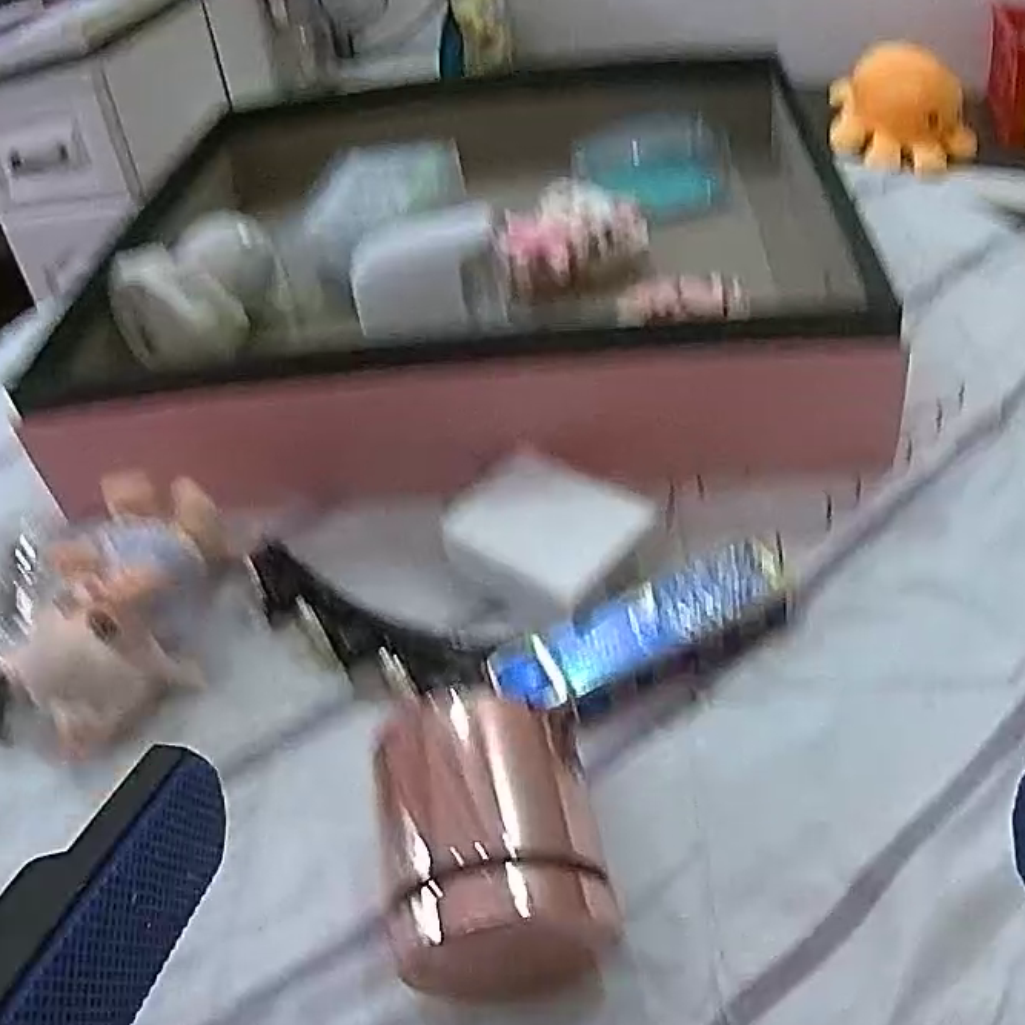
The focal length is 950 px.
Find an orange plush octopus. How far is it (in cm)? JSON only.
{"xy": [899, 106], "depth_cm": 106.9}
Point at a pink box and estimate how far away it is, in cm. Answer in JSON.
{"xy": [787, 391], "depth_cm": 26.3}
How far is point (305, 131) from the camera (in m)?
0.433
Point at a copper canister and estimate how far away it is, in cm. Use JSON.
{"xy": [497, 884], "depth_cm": 16.2}
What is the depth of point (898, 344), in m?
0.254
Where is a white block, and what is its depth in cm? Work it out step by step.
Location: (540, 537)
Edges: (494, 595), (593, 478)
Size in pixels = √((593 − 494)² + (595 − 478)²) = 153 px
Real size ≈ 4.2 cm
Distance = focal length × real size ÷ size in pixels = 950 × 4.2 ÷ 153 = 26.1 cm
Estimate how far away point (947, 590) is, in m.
0.247
